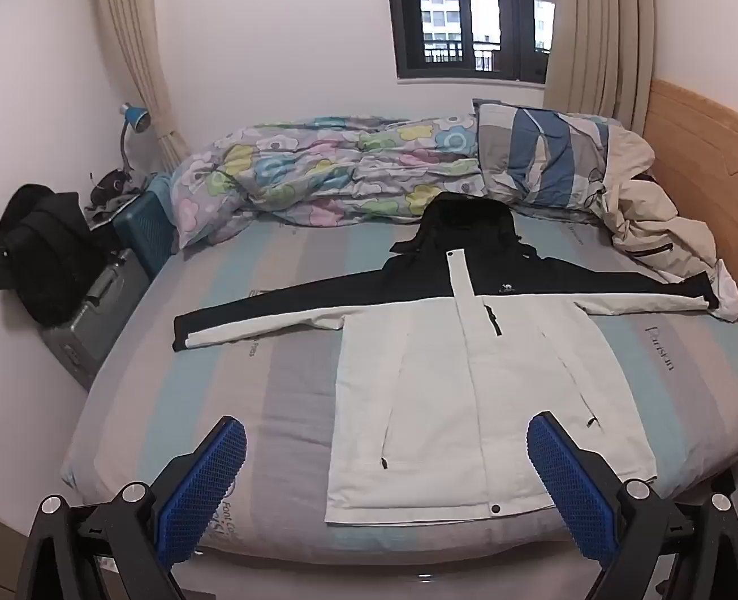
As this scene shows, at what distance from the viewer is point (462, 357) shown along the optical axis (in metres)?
0.70

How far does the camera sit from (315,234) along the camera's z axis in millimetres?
1195

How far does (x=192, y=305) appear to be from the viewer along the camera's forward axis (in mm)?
978

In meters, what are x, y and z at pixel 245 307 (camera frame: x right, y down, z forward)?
(-0.338, 0.017, 0.910)

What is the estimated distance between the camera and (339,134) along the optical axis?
1176 mm

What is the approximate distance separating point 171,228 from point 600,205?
5.481ft

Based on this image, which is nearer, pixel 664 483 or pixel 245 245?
pixel 664 483

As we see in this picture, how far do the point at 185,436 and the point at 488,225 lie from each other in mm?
1031

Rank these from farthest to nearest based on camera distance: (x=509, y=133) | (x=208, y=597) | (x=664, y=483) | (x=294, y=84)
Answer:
(x=294, y=84)
(x=509, y=133)
(x=208, y=597)
(x=664, y=483)

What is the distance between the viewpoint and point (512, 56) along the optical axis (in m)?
1.11

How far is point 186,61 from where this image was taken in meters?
1.06

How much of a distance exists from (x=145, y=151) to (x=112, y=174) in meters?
0.27

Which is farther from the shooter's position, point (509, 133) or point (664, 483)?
point (509, 133)

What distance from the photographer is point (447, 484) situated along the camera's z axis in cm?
50.4

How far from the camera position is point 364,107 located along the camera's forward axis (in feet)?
4.12

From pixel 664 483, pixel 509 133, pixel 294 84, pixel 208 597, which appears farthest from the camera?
pixel 294 84

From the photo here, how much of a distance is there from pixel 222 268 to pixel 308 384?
2.055ft

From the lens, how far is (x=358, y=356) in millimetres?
729

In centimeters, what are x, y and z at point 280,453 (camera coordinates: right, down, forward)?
(-16.7, 28.0, 58.4)

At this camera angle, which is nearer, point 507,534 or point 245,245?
point 507,534

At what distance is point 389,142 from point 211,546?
4.224 feet

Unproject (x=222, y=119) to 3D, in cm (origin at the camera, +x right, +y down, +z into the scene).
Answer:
(-63.2, -78.1, 126.1)

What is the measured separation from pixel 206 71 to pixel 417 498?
1.62 m
